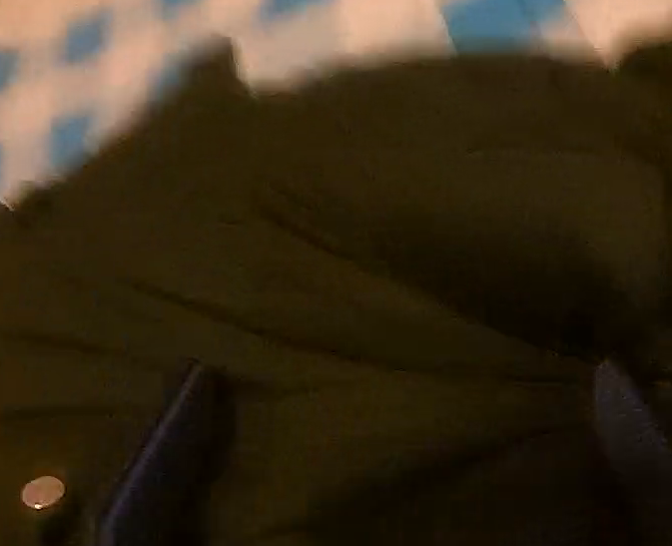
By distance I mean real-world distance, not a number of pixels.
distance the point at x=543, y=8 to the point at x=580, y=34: 3.0 cm
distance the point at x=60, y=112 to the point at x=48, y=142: 2.8 cm
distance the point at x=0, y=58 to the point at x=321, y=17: 36.6 cm
